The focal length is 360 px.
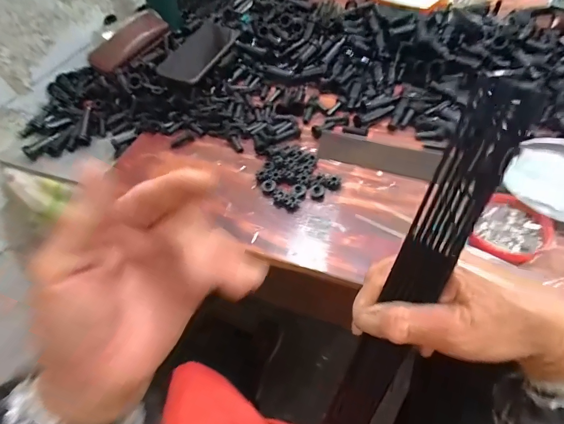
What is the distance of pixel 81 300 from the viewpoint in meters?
0.186

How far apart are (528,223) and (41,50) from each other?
81.3 cm

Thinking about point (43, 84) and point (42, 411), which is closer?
point (42, 411)

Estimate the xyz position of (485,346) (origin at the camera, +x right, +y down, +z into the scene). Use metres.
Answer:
(0.112, 0.074, 0.195)

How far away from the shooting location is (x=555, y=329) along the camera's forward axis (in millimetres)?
195

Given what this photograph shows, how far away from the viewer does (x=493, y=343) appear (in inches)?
7.71

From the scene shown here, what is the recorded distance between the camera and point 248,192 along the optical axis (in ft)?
1.567

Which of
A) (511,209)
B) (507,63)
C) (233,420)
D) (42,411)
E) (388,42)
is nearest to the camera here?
(42,411)

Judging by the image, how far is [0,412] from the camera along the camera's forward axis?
0.196 m

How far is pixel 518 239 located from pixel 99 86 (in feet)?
2.211

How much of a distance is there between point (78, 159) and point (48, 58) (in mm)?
211

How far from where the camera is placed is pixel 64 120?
624mm

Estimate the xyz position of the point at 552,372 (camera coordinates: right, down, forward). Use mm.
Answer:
(154, 91, 202)

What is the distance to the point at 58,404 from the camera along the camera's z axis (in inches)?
7.54

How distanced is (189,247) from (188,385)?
15.69 inches

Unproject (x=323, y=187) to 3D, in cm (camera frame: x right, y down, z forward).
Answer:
(5.4, -3.1, 46.4)

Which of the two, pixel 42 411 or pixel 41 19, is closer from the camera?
pixel 42 411

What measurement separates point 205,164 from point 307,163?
0.494 feet

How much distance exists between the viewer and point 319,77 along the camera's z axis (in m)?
0.625

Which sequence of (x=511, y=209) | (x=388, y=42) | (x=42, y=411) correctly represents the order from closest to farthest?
1. (x=42, y=411)
2. (x=511, y=209)
3. (x=388, y=42)

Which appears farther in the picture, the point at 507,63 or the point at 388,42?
the point at 388,42

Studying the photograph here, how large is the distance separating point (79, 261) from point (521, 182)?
0.481 meters

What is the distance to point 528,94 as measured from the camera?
20.30 inches
